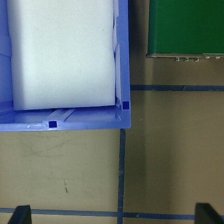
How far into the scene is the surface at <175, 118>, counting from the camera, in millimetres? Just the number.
479
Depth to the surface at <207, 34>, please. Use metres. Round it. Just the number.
0.40
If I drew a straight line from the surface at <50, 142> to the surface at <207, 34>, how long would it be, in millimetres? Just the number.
311
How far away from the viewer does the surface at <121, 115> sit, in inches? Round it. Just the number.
13
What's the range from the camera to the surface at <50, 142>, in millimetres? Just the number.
479
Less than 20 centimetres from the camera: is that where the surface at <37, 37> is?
no
